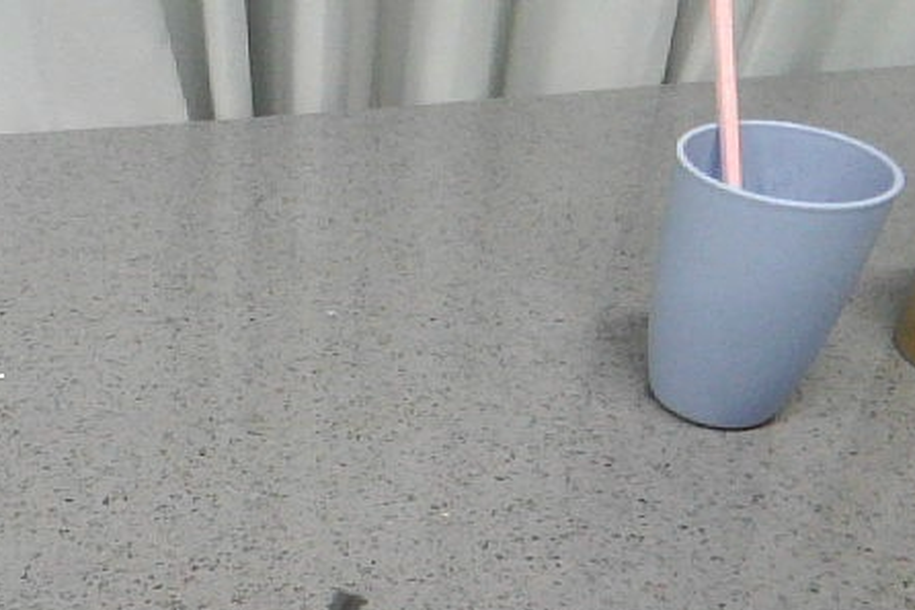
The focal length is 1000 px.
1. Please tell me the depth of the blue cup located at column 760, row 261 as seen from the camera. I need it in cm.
35.6 centimeters
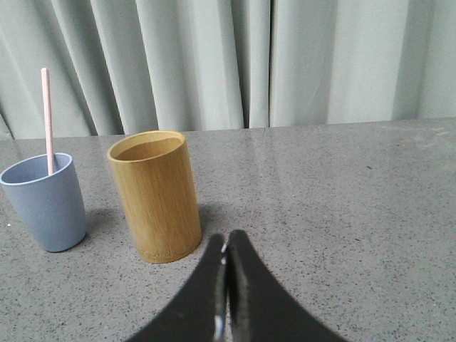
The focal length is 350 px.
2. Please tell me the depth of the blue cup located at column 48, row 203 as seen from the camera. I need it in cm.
39.2 centimeters
